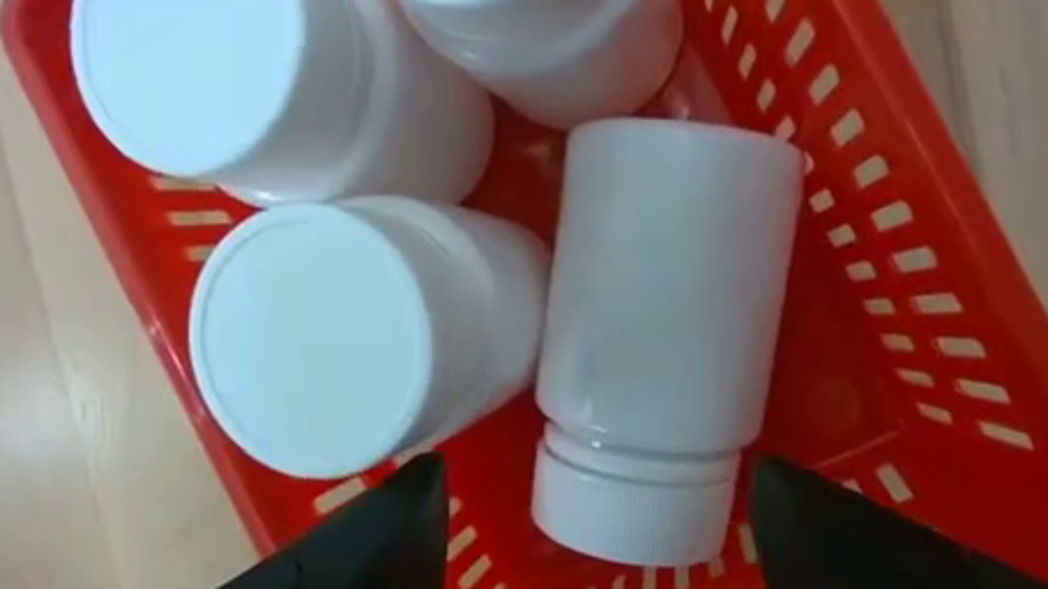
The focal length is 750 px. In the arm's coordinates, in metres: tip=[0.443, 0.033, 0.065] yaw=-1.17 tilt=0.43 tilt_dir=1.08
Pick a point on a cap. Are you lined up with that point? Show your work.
Cap: at (652, 511)
Where the gripper would land: (618, 472)
Offset right in the picture ≈ 0.005 m
Offset up in the picture ≈ -0.006 m
Picture right, in the arm's axes = (cos(yaw), sin(yaw)) = (cos(-1.17), sin(-1.17)) = (0.390, -0.921)
Picture up, in the arm's axes = (-sin(yaw), cos(yaw)) = (0.921, 0.390)
Move = offset right · picture right + offset up · picture up = 0.005 · (0.390, -0.921) + (-0.006) · (0.921, 0.390) = (-0.004, -0.007) m
Goal = tip + move = (0.443, 0.033) + (-0.004, -0.007) = (0.439, 0.026) m
Length of the move = √((-0.004)² + (-0.007)²) = 0.008 m
Lined up (within 0.02 m)? 0.008 < 0.02, so yes
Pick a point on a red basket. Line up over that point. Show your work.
Red basket: at (938, 339)
Where the gripper would land: (618, 472)
Offset right in the picture ≈ 0.049 m
Offset up in the picture ≈ 0.021 m
Picture right, in the arm's axes = (cos(yaw), sin(yaw)) = (cos(-1.17), sin(-1.17)) = (0.390, -0.921)
Picture up, in the arm's axes = (-sin(yaw), cos(yaw)) = (0.921, 0.390)
Move = offset right · picture right + offset up · picture up = 0.049 · (0.390, -0.921) + 0.021 · (0.921, 0.390) = (0.038, -0.037) m
Goal = tip + move = (0.443, 0.033) + (0.038, -0.037) = (0.481, -0.004) m
Length of the move = √(0.038² + (-0.037)²) = 0.053 m
Lined up to begin with (within 0.02 m)? 0.053 ≥ 0.02, so no
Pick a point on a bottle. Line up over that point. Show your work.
Bottle: at (678, 219)
Where the gripper would land: (618, 472)
Offset right in the picture ≈ 0.010 m
Offset up in the picture ≈ 0.039 m
Picture right, in the arm's axes = (cos(yaw), sin(yaw)) = (cos(-1.17), sin(-1.17)) = (0.390, -0.921)
Picture up, in the arm's axes = (-sin(yaw), cos(yaw)) = (0.921, 0.390)
Move = offset right · picture right + offset up · picture up = 0.010 · (0.390, -0.921) + 0.039 · (0.921, 0.390) = (0.040, 0.006) m
Goal = tip + move = (0.443, 0.033) + (0.040, 0.006) = (0.483, 0.039) m
Length of the move = √(0.040² + 0.006²) = 0.040 m
Lined up to begin with (within 0.02 m)? 0.040 ≥ 0.02, so no
